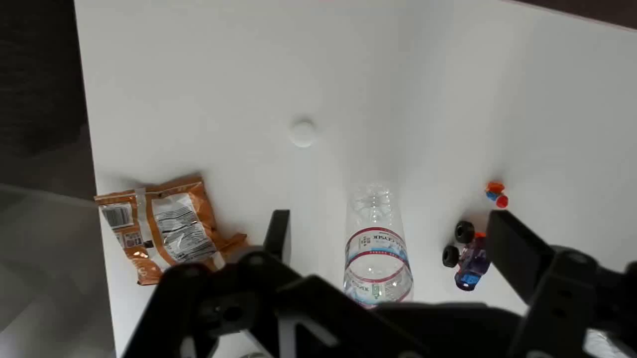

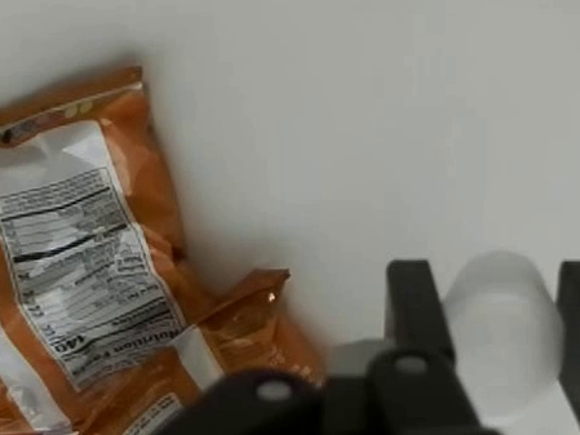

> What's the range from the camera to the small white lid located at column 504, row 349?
About 6.5 in.
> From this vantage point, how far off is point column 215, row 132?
About 14.0 in.
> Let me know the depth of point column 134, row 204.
About 13.9 in.
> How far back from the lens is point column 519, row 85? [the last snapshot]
About 12.8 in.
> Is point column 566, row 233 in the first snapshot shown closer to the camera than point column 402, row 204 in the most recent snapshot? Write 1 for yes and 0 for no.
0
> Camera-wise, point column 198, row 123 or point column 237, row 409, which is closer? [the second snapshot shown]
Point column 237, row 409.
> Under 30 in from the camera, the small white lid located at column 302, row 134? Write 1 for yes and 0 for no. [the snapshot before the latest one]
1
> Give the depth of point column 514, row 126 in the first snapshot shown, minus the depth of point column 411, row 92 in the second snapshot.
2.2 in.
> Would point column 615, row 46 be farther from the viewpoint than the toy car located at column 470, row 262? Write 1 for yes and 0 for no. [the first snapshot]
0
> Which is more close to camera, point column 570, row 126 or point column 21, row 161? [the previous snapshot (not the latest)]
Point column 570, row 126.
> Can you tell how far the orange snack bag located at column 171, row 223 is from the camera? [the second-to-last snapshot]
About 17.5 in.
